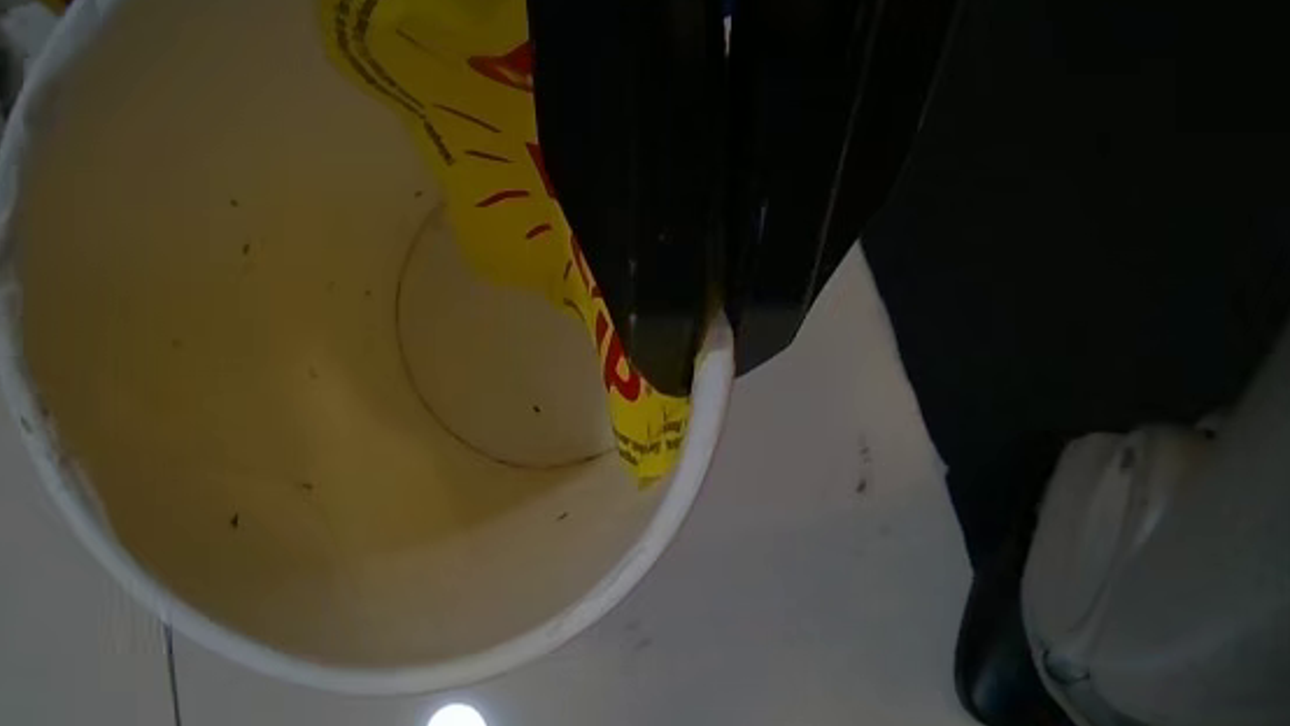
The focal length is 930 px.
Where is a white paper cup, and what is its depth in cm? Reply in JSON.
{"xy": [289, 450], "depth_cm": 14.8}
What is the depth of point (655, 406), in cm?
10.1
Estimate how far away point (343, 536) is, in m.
0.146
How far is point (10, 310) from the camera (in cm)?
9.6
